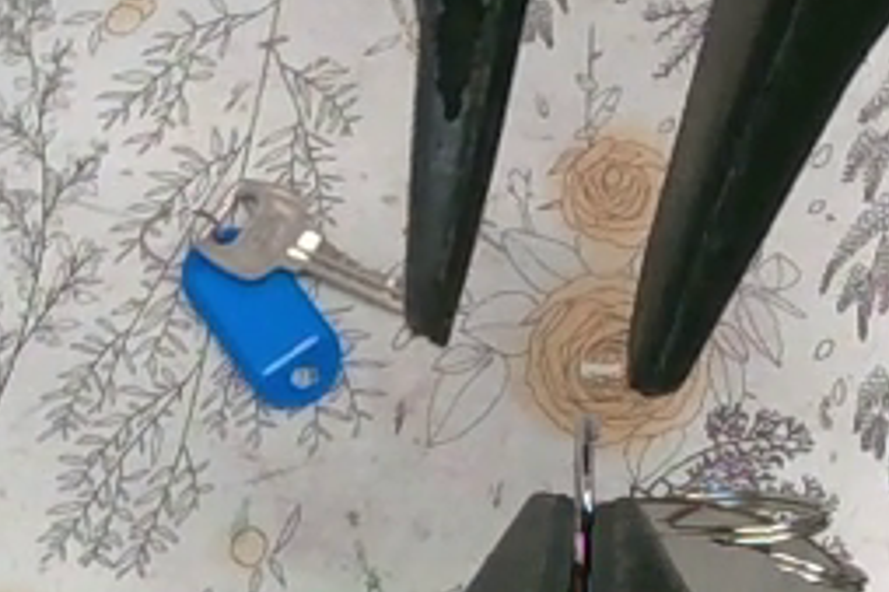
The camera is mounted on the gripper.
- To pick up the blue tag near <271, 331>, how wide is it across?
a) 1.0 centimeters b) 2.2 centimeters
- b)
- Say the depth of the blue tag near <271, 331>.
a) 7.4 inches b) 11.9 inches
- b)
